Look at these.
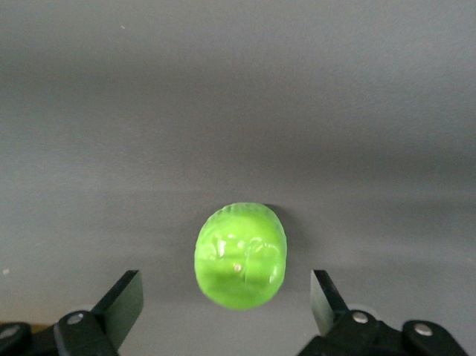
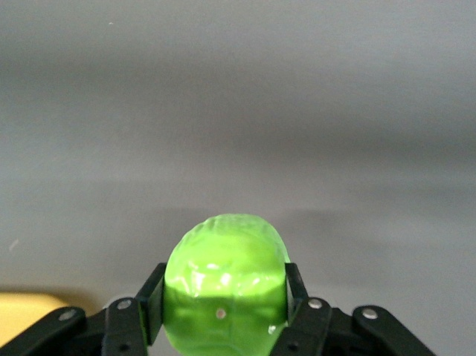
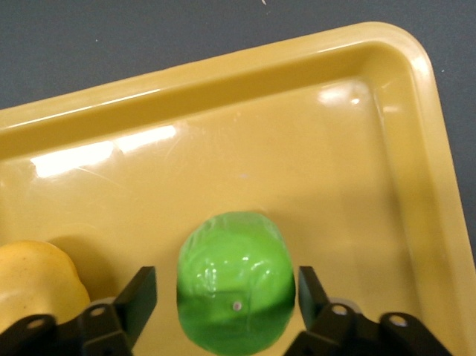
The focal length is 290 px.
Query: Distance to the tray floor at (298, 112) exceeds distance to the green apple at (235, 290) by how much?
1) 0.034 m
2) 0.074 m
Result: 2
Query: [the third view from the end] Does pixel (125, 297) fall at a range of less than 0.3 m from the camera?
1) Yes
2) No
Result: 1
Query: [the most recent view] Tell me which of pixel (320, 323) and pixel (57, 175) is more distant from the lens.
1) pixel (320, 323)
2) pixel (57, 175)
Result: 2
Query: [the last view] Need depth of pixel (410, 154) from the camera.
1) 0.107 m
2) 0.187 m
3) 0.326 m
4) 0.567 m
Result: 2
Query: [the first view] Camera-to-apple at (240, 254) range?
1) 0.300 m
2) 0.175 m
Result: 2
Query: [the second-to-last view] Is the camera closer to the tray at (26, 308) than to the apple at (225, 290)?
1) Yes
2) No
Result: 2
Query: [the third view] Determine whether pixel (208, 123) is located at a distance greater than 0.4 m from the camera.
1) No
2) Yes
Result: 1
